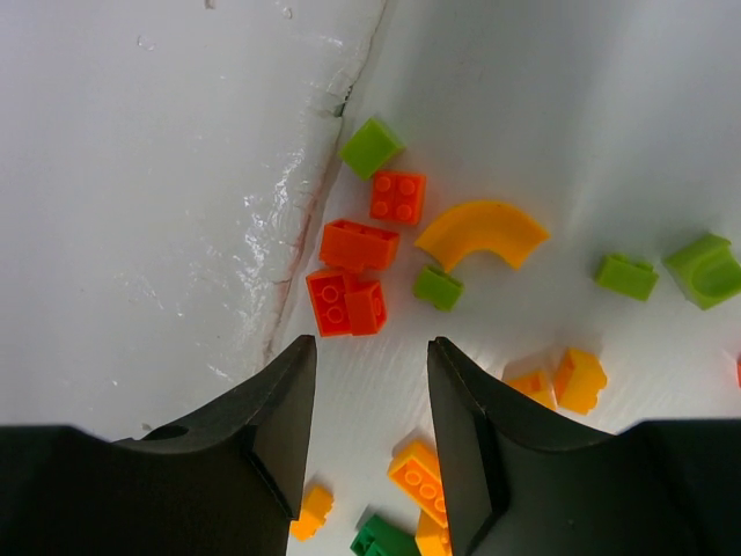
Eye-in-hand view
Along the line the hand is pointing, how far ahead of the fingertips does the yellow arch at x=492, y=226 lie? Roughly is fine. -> 3 cm.
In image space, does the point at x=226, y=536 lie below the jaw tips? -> Yes.
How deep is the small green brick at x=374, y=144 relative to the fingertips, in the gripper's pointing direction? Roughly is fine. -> 5 cm.
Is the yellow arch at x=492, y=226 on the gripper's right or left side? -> Right.
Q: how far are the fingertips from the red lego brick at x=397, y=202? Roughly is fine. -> 5 cm.
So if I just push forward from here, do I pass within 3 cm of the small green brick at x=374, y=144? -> No.
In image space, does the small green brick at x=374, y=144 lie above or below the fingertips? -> Above.
